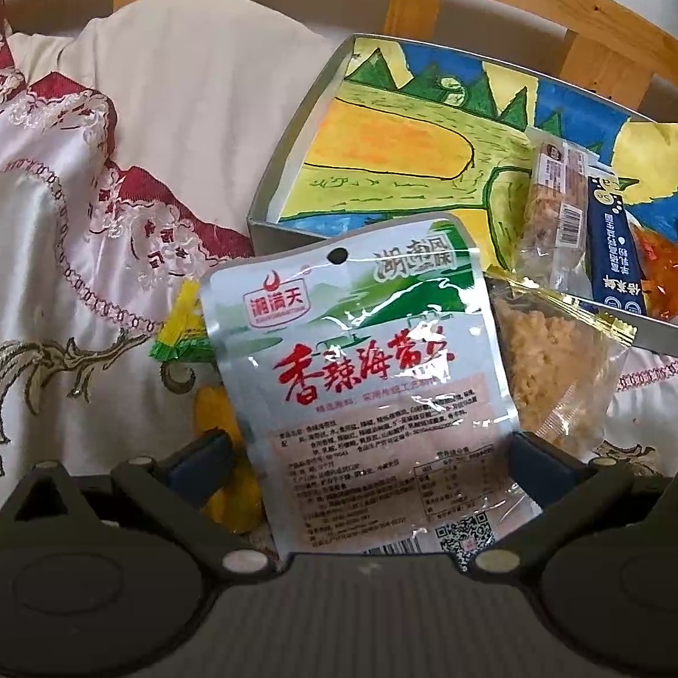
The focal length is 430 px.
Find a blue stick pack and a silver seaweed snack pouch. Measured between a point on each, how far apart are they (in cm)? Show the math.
Blue stick pack: pixel (612, 242), depth ≈ 25.0 cm
Silver seaweed snack pouch: pixel (363, 383), depth ≈ 13.6 cm
Offset across the image ≈ 17.9 cm
Depth offset = 25.0 - 13.6 = 11.4 cm
Straight-line distance = √(offset across the image² + depth offset²) = √(17.9² + 11.4²) = 21.2 cm
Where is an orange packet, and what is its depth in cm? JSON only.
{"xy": [664, 272], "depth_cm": 24.3}
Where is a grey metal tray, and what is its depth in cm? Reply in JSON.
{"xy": [276, 185], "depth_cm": 22.7}
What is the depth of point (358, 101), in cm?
30.4
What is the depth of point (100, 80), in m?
0.21
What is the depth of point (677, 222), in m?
0.29
